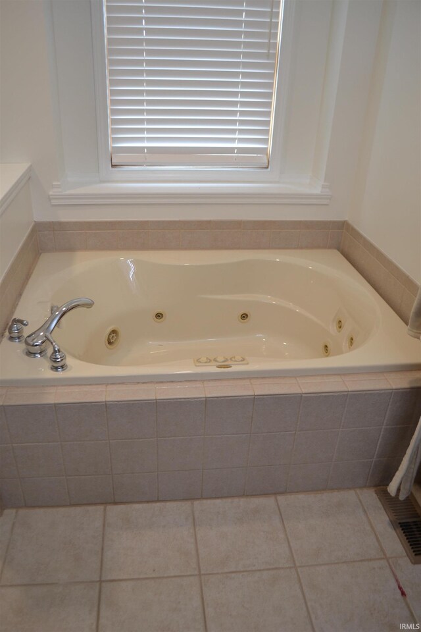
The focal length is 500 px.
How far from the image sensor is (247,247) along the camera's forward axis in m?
2.53

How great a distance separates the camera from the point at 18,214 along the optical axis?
6.74 feet

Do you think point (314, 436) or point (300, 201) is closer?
point (314, 436)

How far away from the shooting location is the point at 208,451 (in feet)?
5.62

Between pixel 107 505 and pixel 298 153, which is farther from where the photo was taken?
pixel 298 153

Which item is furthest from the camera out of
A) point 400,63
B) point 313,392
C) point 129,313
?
point 129,313

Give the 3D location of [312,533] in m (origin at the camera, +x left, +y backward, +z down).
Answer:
(-0.35, -1.73, 0.75)

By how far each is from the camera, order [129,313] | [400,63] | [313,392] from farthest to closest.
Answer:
[129,313] → [400,63] → [313,392]

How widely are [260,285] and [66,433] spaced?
127cm

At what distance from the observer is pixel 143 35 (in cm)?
223

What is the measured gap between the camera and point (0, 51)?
6.56 ft

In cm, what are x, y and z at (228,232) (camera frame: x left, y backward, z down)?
(-9, -248, -42)

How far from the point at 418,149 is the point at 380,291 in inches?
23.8

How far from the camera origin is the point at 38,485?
1.70 metres

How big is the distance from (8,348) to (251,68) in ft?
5.49

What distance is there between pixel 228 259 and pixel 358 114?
2.94ft

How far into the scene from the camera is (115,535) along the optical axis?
168cm

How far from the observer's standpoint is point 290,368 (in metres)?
1.68

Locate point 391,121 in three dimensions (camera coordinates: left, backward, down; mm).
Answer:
(-766, -2107, -821)

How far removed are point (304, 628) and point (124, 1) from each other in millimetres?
2462

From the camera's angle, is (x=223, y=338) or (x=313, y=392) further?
(x=223, y=338)

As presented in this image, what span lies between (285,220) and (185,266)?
1.84 ft

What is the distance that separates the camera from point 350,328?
2.18 m
